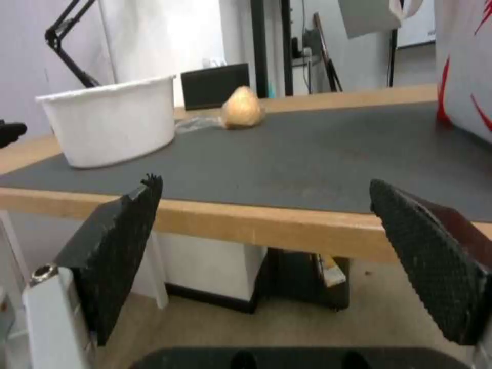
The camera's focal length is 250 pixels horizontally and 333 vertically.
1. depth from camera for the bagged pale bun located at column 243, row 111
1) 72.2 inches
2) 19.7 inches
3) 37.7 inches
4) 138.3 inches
2
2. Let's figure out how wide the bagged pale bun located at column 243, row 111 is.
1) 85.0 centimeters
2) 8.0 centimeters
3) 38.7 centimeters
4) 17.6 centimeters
2
